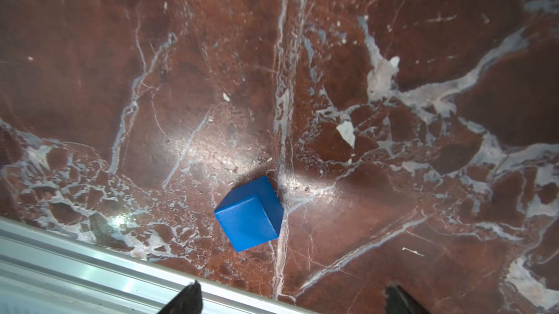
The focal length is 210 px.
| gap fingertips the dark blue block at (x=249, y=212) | 4.8 cm |
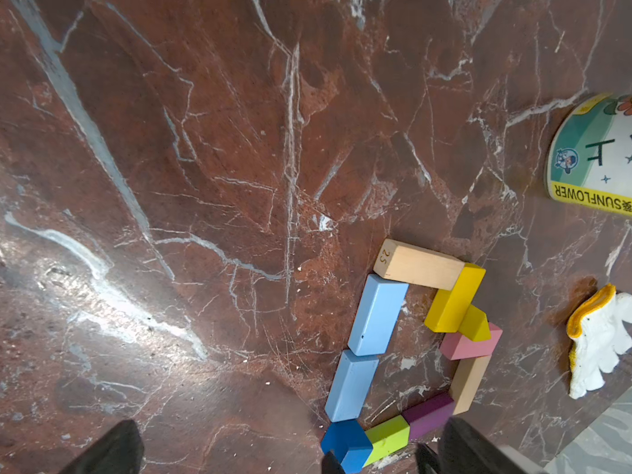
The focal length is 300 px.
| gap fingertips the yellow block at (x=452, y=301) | 21.4 cm |
